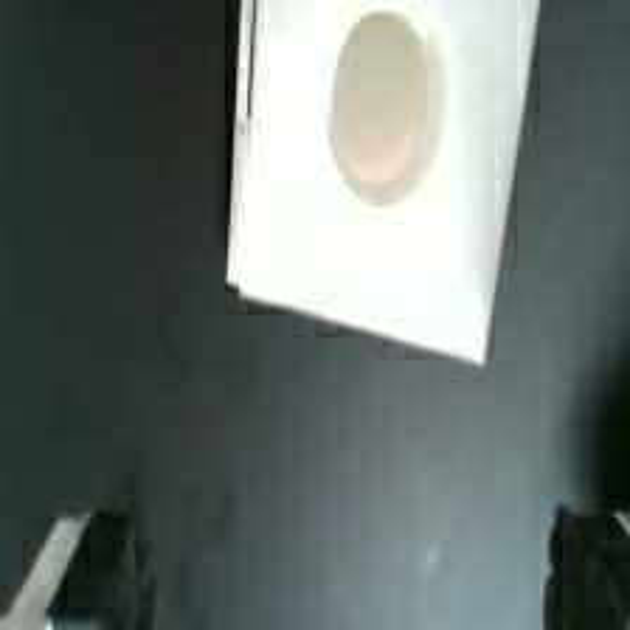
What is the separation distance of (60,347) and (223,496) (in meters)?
0.070

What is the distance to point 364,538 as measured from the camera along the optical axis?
0.590 ft

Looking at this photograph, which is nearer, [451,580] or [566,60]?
[566,60]

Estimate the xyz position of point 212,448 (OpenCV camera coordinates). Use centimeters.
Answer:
(-4.2, 3.1, 17.6)

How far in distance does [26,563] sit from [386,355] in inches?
6.20

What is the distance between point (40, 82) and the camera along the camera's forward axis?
0.514ft

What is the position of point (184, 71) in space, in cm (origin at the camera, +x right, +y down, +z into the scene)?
(-4.7, -4.7, 15.5)

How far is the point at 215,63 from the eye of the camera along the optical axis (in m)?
0.154

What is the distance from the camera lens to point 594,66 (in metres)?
0.151

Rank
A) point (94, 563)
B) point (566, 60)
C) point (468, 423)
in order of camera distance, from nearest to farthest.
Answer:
1. point (94, 563)
2. point (566, 60)
3. point (468, 423)

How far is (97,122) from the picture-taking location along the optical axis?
158mm

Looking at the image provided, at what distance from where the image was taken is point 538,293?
163 millimetres

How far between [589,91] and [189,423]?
159mm

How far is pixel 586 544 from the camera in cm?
7.3

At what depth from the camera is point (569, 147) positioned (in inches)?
6.10

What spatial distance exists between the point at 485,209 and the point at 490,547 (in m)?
0.077

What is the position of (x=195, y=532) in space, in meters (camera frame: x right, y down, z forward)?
(-0.051, 0.051, 0.182)

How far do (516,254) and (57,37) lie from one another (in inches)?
6.58

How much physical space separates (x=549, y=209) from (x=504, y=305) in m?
0.024

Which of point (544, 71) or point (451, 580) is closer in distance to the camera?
point (544, 71)

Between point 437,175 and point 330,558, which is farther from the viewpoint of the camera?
point 330,558

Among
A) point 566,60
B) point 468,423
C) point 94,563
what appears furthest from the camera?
point 468,423

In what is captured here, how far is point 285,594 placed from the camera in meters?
0.185
